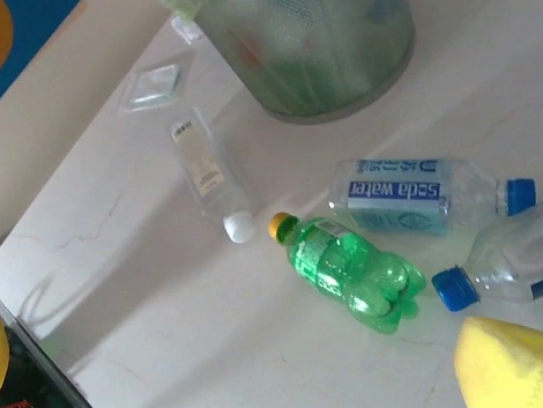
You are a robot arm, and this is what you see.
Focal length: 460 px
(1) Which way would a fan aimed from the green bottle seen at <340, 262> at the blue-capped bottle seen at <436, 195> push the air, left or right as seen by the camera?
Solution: right
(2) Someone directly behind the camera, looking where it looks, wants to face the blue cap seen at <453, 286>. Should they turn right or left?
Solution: right
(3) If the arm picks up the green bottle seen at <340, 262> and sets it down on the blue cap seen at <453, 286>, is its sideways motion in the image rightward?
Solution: yes
